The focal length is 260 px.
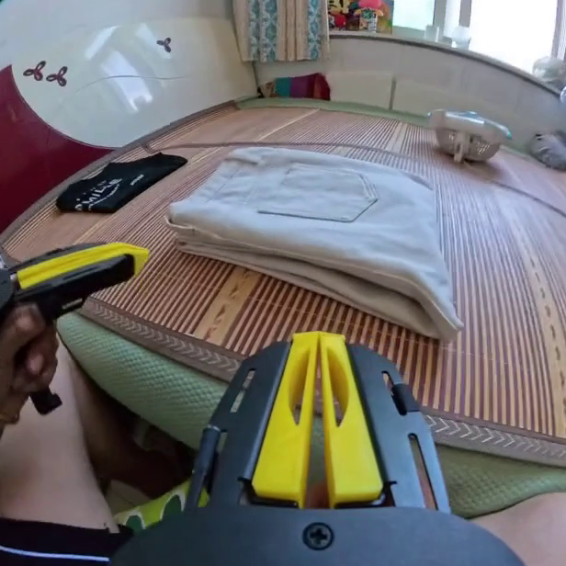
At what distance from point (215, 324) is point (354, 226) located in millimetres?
267

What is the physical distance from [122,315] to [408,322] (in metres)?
0.486

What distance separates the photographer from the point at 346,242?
0.380 m

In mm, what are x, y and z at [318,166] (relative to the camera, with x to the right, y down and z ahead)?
(71, -260, 553)

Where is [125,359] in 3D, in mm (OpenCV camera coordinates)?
(-270, 114, 383)

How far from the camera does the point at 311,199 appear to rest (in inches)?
18.14

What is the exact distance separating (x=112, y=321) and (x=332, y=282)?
39.9 cm

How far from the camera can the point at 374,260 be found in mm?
348

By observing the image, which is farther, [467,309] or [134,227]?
[134,227]

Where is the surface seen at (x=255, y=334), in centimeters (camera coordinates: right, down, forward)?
(-4.0, 7.4, 37.0)

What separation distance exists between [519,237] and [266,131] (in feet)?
3.723

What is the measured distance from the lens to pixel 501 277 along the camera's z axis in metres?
0.391

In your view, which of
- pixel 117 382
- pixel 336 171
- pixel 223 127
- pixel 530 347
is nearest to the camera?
pixel 530 347

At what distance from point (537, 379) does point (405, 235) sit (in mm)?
311

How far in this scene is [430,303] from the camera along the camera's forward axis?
0.993 feet

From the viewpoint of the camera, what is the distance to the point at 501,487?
16.5 centimetres

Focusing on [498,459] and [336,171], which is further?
[336,171]

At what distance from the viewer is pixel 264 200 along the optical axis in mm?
474

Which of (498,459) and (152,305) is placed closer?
(498,459)

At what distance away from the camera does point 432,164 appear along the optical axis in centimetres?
80.7

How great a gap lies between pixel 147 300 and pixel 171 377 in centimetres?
16.7

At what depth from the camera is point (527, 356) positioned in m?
0.269

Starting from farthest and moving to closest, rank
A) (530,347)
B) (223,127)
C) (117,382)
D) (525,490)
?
(223,127), (117,382), (530,347), (525,490)
